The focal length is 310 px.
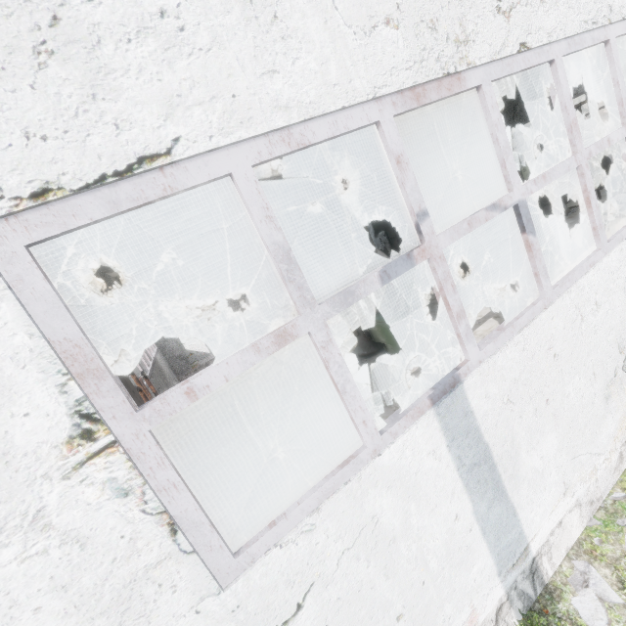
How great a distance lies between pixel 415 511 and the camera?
2.65 meters

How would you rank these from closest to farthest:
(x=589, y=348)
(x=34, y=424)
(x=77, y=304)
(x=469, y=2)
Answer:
(x=34, y=424) → (x=469, y=2) → (x=589, y=348) → (x=77, y=304)

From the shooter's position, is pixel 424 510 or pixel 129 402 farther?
pixel 424 510

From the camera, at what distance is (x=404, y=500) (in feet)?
8.54

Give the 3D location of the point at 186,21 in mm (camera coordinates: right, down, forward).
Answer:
(-750, -1730, 1854)

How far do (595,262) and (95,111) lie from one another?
5.11 meters

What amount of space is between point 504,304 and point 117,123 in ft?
34.9

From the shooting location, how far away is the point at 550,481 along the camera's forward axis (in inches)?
136

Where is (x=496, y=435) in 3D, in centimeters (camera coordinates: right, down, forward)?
(180, 120, 307)

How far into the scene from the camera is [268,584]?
83.7 inches

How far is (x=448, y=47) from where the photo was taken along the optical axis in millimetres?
2719

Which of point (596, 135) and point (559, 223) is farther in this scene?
point (596, 135)

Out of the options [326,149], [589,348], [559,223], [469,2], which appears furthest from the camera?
[559,223]

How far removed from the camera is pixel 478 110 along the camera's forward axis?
121 inches

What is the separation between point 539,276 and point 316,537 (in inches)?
132

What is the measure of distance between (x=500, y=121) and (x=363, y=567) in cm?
417

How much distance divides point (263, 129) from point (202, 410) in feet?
20.4

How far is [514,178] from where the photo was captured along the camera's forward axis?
317 cm

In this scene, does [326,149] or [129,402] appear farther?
[326,149]

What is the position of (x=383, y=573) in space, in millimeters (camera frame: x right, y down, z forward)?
(573, 2105, 2527)

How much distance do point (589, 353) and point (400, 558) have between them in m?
3.22

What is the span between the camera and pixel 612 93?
4074 mm

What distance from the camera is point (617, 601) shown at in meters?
3.10
